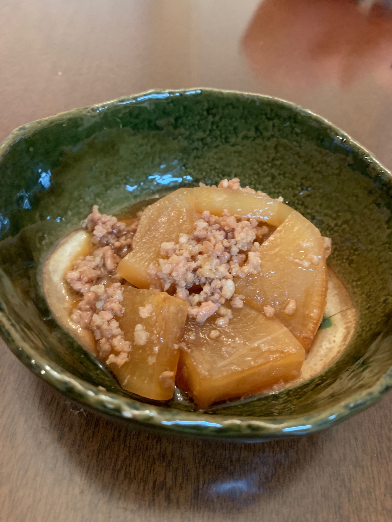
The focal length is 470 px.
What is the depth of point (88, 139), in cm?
19.2
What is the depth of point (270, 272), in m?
0.17
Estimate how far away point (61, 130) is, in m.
0.18
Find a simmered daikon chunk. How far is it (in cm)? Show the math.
Location: (291, 277)
Edges: (291, 213), (304, 347)
Size in the image = sqrt((304 - 291)**2 + (347 - 213)**2) = 135 px
Physical size ~ 4.8 cm
Depth = focal length * physical size / size in the image = 470 * 4.8 / 135 = 16.7 cm
